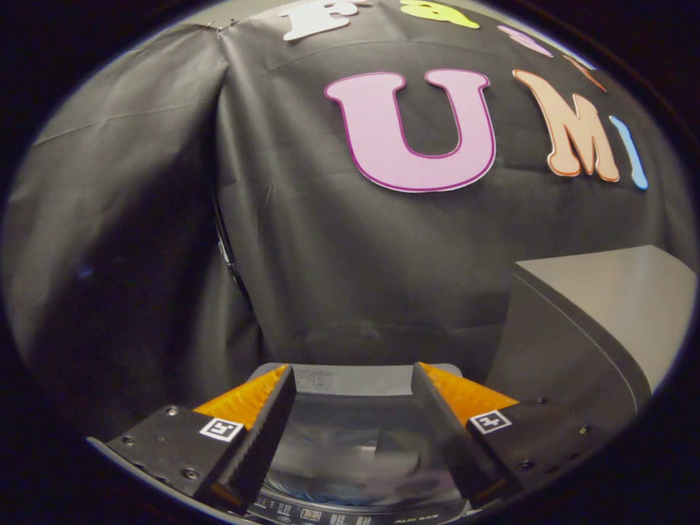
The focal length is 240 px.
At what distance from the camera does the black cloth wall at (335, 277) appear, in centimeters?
It's 31.8 cm away.
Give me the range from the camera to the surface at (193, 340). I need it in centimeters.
32.8 cm, roughly.
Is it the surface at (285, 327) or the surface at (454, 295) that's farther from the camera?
That's the surface at (285, 327).
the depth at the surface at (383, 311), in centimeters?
Somewhere near 32.1 cm.
